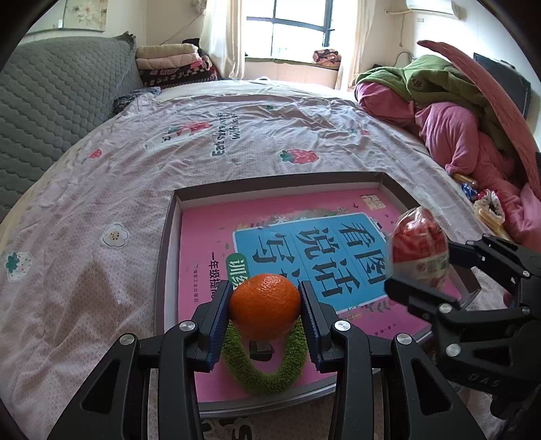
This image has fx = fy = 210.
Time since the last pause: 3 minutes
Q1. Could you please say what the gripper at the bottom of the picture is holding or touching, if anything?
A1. It has a round orange fruit between its fingers.

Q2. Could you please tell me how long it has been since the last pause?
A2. It has been 3 minutes since the last pause.

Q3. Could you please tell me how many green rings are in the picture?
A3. One green ring.

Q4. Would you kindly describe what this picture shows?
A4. Two black grippers work over a shallow pink box with a blue printed panel, which sits on a bed with a pale strawberry-print sheet.

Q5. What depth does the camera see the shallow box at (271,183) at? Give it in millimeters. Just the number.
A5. 256

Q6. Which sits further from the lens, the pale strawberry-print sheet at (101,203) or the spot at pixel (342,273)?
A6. pale strawberry-print sheet at (101,203)

